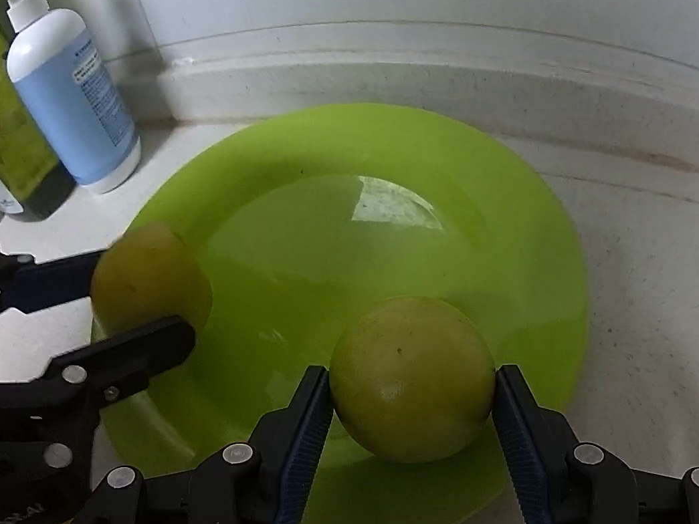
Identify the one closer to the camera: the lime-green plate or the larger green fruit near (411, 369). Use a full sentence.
Comparing the lime-green plate and the larger green fruit near (411, 369), the smaller distance from the camera belongs to the larger green fruit.

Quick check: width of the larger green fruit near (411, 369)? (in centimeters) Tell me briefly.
The larger green fruit near (411, 369) is roughly 4.4 cm across.

